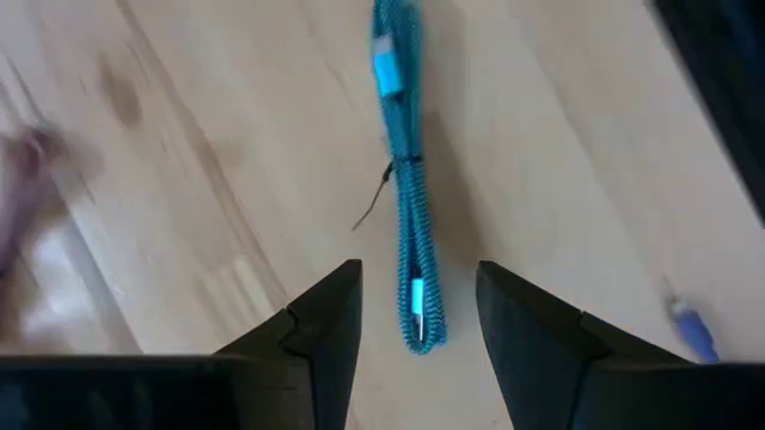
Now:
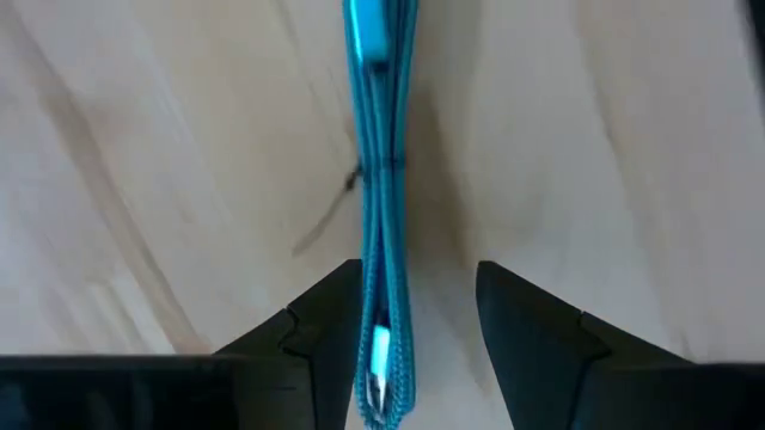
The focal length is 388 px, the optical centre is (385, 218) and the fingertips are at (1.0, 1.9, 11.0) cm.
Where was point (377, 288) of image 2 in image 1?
[410, 253]
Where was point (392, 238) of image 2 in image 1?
[419, 215]
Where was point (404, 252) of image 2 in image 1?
[430, 227]
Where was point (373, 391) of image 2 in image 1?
[414, 327]
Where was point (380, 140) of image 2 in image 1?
[402, 143]
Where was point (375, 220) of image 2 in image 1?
[405, 202]
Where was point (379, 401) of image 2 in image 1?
[419, 334]
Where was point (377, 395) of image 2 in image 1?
[417, 330]
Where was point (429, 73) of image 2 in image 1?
[437, 102]
